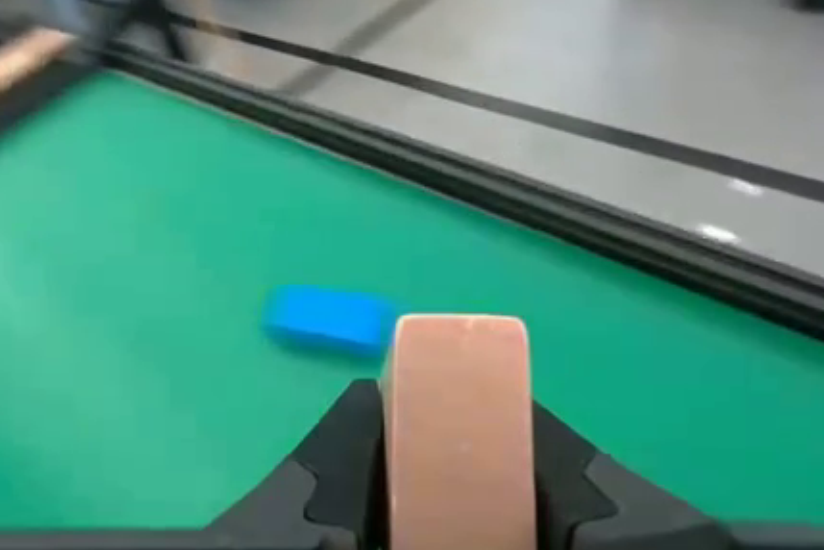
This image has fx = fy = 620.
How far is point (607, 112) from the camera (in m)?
1.794
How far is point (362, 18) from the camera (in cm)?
247.2
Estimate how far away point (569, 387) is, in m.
0.286
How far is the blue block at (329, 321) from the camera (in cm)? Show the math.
Real size: about 3.1 cm
Edges: (326, 346), (335, 291)
Size in the image = sqrt((335 - 326)^2 + (346 - 291)^2) = 56 px
Depth = focal length * real size / size in the image = 620 * 3.1 / 56 = 34.3 cm
